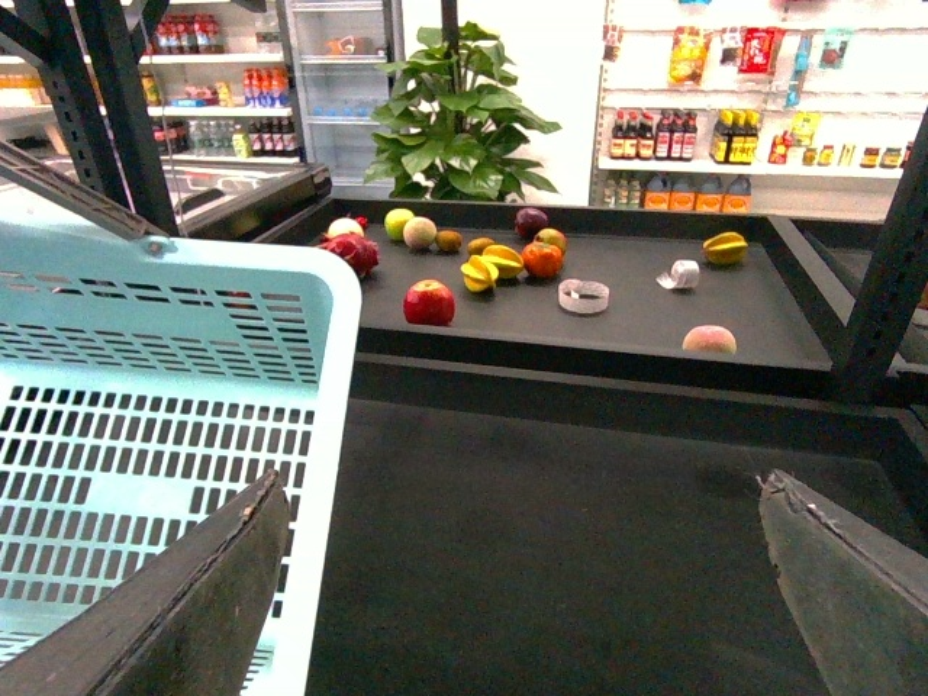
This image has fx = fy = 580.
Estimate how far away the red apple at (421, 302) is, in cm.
104.6
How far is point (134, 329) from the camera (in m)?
0.43
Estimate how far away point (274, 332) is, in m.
0.41
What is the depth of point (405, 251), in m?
1.41
